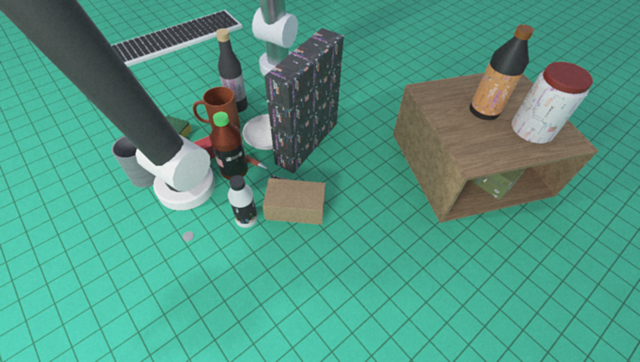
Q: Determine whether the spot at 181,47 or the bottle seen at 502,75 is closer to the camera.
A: The bottle seen at 502,75.
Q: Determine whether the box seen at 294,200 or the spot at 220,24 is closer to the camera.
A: The box seen at 294,200.
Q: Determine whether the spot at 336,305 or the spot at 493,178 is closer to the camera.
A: The spot at 336,305.
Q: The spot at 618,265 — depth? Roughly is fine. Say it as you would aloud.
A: Seventy-seven centimetres.
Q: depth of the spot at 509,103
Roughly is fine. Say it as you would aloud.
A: Eighty-three centimetres.
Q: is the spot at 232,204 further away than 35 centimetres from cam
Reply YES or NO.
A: YES.
